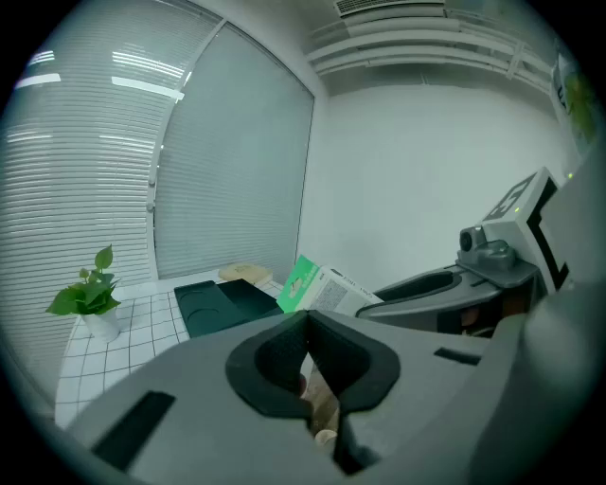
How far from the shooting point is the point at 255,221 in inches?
37.26

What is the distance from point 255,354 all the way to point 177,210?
2.606ft

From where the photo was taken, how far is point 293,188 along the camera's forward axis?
1.194 m

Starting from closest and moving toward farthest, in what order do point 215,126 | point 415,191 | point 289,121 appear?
1. point 215,126
2. point 415,191
3. point 289,121

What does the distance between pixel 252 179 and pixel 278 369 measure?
38.70 inches

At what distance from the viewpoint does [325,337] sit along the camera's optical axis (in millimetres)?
79

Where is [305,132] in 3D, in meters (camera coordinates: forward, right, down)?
(1.166, 0.010, -1.049)

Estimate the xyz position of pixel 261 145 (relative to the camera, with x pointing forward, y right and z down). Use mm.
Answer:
(846, -289, -661)

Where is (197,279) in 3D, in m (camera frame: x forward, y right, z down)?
(0.571, -0.503, 0.179)

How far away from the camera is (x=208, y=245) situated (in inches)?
27.98

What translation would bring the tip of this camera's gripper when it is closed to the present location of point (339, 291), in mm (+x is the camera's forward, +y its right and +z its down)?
(13, 24, -9)

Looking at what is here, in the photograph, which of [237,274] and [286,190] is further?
[286,190]

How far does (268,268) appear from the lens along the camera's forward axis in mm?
1125

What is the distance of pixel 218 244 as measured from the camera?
2.486ft

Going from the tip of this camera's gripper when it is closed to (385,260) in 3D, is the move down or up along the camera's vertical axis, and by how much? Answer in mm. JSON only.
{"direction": "down", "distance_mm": 81}

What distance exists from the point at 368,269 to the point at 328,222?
1.671 feet

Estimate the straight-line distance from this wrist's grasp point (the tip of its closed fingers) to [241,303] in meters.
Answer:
0.477

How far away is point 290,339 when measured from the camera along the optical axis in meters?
0.075

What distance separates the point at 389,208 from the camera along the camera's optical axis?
944mm

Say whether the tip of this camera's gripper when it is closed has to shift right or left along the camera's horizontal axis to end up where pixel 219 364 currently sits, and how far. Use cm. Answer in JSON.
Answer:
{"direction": "left", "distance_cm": 4.0}

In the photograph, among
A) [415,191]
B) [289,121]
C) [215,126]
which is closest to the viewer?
[215,126]

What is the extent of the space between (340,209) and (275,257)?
668 millimetres

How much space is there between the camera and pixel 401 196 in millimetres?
891

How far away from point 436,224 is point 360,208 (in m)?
0.567

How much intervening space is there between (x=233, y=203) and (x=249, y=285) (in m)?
0.530

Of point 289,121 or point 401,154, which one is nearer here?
point 401,154

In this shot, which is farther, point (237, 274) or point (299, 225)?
point (299, 225)
